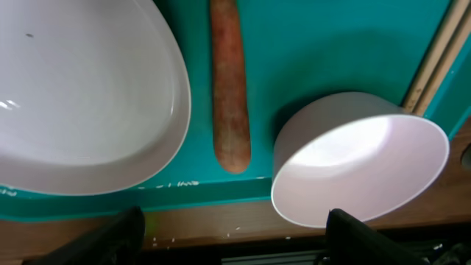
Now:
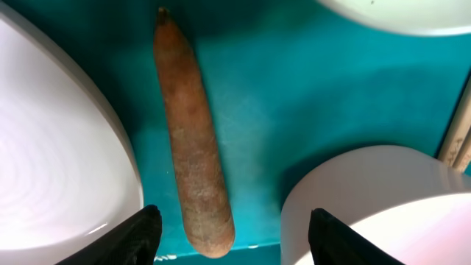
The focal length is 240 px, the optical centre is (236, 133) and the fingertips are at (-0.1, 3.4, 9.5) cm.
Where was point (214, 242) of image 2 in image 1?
[237, 156]
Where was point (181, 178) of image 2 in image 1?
[219, 102]
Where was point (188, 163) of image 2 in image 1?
[226, 90]
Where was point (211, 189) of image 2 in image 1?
[240, 112]
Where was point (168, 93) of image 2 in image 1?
[218, 34]
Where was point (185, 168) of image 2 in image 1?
[224, 95]
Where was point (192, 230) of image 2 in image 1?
[222, 146]
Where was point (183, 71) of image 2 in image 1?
[230, 19]
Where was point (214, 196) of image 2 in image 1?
[241, 119]
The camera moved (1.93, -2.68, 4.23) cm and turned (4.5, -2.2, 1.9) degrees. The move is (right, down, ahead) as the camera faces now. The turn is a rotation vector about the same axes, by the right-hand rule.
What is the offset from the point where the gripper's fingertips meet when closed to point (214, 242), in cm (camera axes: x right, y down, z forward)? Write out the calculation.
Match in image 1: (237, 156)
Lens distortion: small
Corrected for the turn = (237, 156) rotated by (-4.5, 2.2, -1.9) degrees = (247, 175)
Disparity in y = 175 - 242 = -67 px
Pixels from centre = 175 - 133 = 42 px
Depth = (focal length · move down - pixels from centre · move ahead) / disparity = (240 · (-2.68) - 42 · 4.23) / (-67) = (-643.2 - 177.66) / (-67) = -820.86 / (-67) = 12.3 cm
Right of the camera = (x - centre x) · depth / focal length = (214 - 236) · 12.3 / 240 = -1.1 cm
Down from the camera = (y - centre y) · depth / focal length = (242 - 133) · 12.3 / 240 = 5.6 cm
Offset = (right, down, depth) - fingertips = (-1.1, 5.6, 12.3) - (-0.1, 3.4, 9.5) = (-1.0, 2.2, 2.8) cm
Between the fingers? no
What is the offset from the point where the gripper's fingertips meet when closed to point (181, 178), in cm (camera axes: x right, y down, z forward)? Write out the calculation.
Match in image 1: (219, 102)
Lens distortion: small
Corrected for the turn = (219, 102) rotated by (-4.5, 2.2, -1.9) degrees = (228, 121)
Disparity in y = 121 - 178 = -57 px
Pixels from centre = 121 - 133 = -12 px
Depth = (focal length · move down - pixels from centre · move ahead) / disparity = (240 · (-2.68) - (-12) · 4.23) / (-57) = (-643.2 - (-50.76)) / (-57) = -592.44 / (-57) = 10.4 cm
Right of the camera = (x - centre x) · depth / focal length = (181 - 236) · 10.4 / 240 = -2.4 cm
Down from the camera = (y - centre y) · depth / focal length = (178 - 133) · 10.4 / 240 = 1.9 cm
Offset = (right, down, depth) - fingertips = (-2.4, 1.9, 10.4) - (-0.1, 3.4, 9.5) = (-2.3, -1.5, 0.9) cm
Between the fingers? maybe
